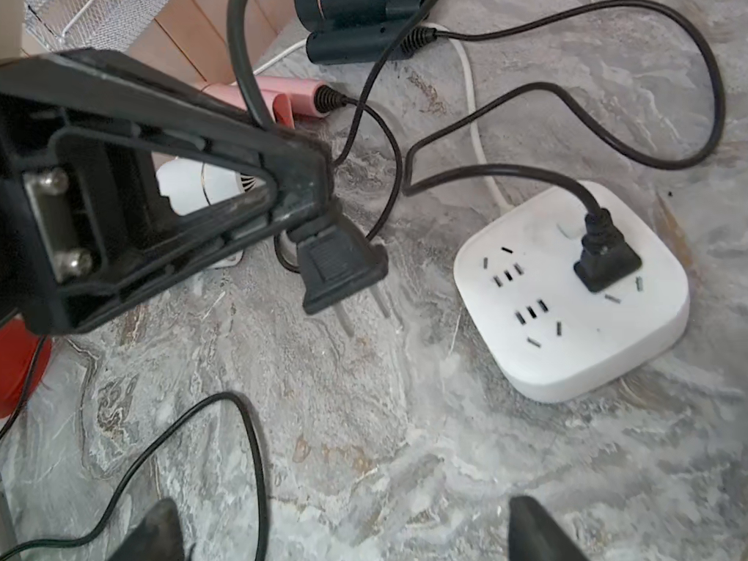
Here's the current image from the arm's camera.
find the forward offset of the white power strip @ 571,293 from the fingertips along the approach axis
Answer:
Roughly 0.152 metres.
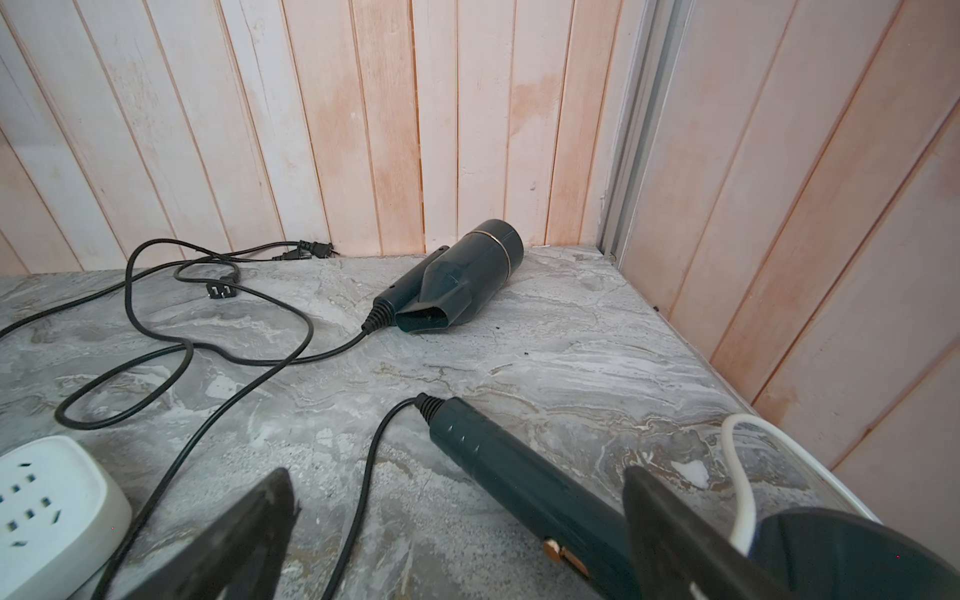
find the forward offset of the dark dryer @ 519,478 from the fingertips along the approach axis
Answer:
Roughly 0.066 metres.
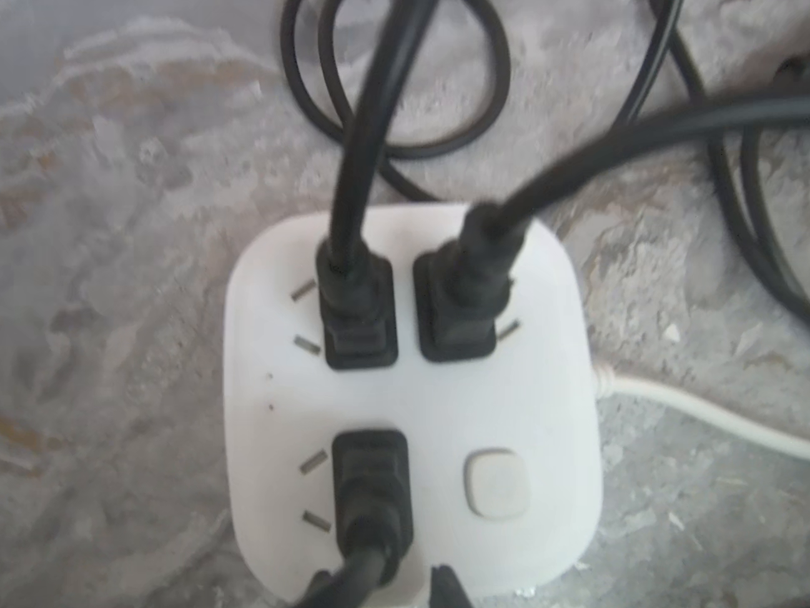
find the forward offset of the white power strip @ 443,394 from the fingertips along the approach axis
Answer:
Roughly 0.030 metres.
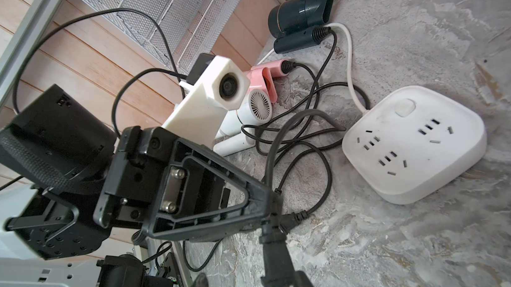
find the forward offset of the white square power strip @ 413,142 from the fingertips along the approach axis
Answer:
Roughly 0.124 metres.
